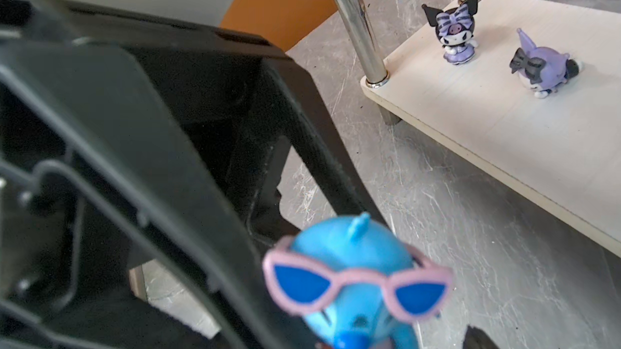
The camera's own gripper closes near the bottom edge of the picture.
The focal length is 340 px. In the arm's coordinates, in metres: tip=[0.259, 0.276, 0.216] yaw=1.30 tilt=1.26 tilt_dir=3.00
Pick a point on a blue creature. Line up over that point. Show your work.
Blue creature: at (358, 315)
Going straight down, the gripper lands at: (345, 346)
Offset right in the image: about 0.019 m
Offset up in the image: about -0.008 m (measured in the arm's xy plane; from this camera angle, the point appears above the landing spot)
Image right, in the arm's axes = (cos(yaw), sin(yaw)) = (cos(1.30), sin(1.30)) = (0.267, 0.964)
Image up, in the arm's axes = (-sin(yaw), cos(yaw)) = (-0.964, 0.267)
Move = offset right * image right + offset up * image up = 0.019 * (0.267, 0.964) + (-0.008) * (-0.964, 0.267) = (0.013, 0.016) m
Goal = tip + move = (0.259, 0.276) + (0.013, 0.016) = (0.272, 0.292) m
Distance to move = sqrt(0.013^2 + 0.016^2) = 0.021 m
Lined up already (within 0.02 m)? 0.021 >= 0.02, so no
